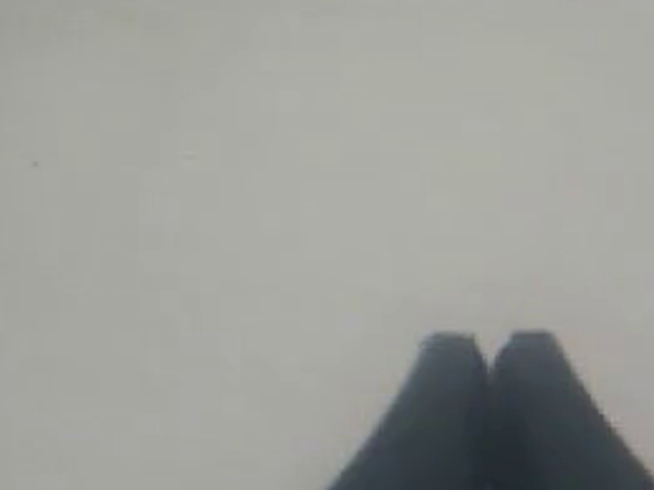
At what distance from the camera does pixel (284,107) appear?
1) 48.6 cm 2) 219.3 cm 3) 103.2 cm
1)

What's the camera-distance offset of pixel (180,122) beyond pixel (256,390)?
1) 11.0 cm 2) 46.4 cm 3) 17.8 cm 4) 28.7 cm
1)

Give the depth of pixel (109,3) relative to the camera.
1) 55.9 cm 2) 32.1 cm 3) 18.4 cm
1)

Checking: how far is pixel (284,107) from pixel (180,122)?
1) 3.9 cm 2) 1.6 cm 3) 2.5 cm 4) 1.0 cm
1)

